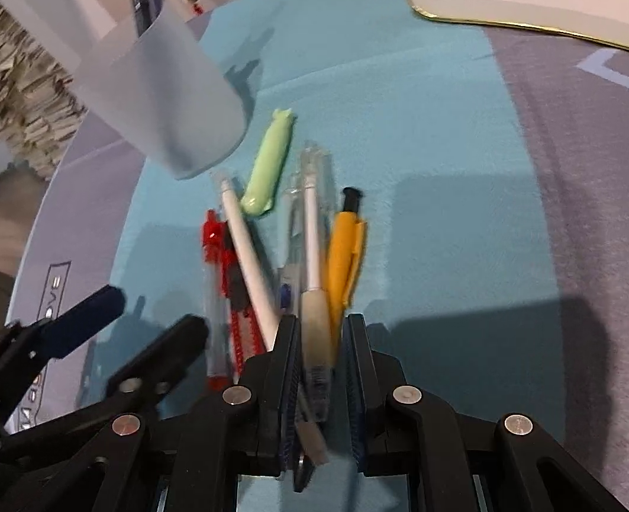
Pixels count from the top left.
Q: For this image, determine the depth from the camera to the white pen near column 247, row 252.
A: about 160 mm
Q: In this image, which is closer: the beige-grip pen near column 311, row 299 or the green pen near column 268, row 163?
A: the beige-grip pen
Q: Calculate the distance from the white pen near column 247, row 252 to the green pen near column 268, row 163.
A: about 53 mm
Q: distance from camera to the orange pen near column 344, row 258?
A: about 149 mm
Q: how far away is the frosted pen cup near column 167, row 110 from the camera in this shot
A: about 173 mm
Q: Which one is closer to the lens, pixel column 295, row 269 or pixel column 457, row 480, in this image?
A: pixel column 457, row 480
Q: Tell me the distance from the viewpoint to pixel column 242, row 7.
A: about 308 mm
